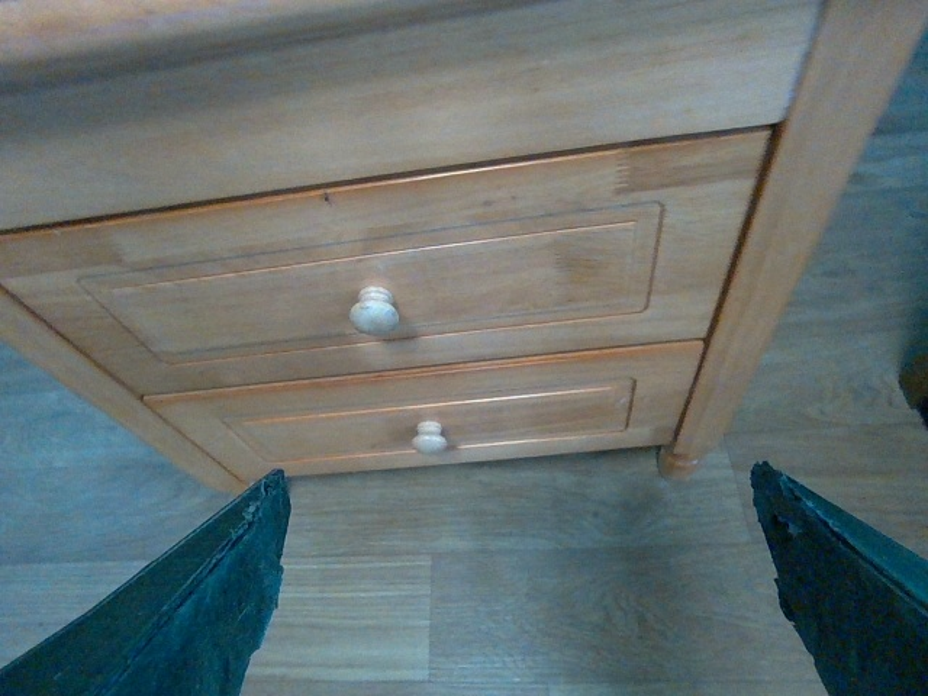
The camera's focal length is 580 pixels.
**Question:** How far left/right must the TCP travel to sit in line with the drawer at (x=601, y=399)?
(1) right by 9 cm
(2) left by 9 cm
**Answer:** 1

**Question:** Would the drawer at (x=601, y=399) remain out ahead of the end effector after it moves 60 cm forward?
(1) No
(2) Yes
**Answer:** 1

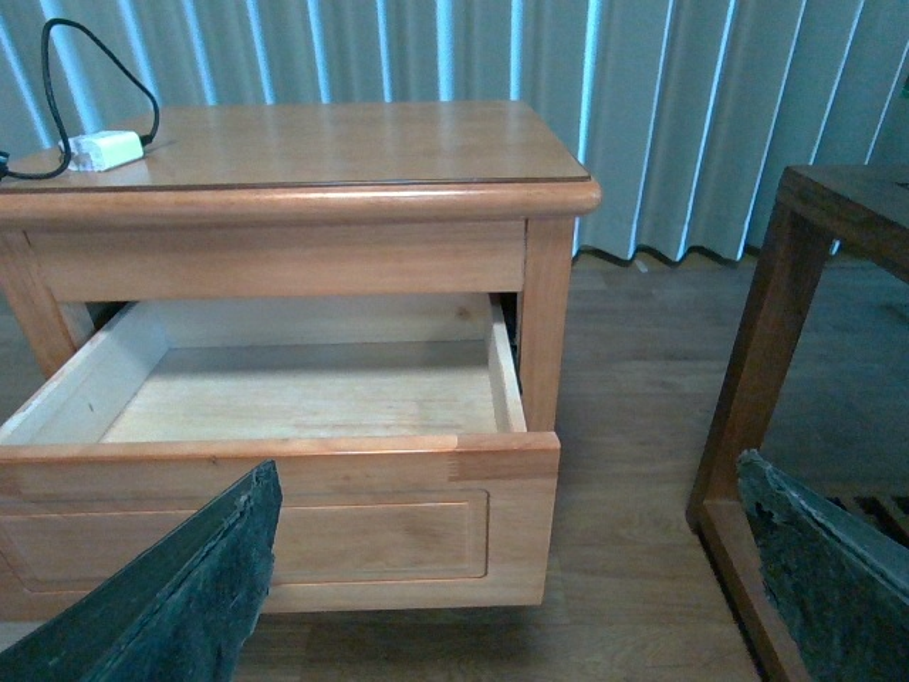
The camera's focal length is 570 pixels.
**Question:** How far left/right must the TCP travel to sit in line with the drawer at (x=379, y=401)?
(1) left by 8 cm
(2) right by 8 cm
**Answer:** 1

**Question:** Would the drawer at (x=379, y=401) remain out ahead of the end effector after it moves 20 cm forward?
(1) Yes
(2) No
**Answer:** 1

